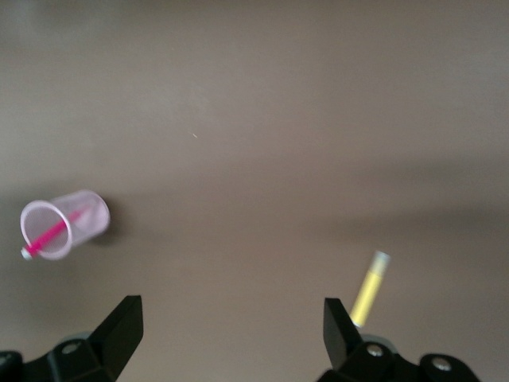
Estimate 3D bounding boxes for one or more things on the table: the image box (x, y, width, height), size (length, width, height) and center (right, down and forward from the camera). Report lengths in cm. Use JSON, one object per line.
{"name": "clear plastic cup", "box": [21, 190, 89, 70], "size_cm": [10.2, 9.1, 10.5], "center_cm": [-31.6, 5.3, 52.0]}

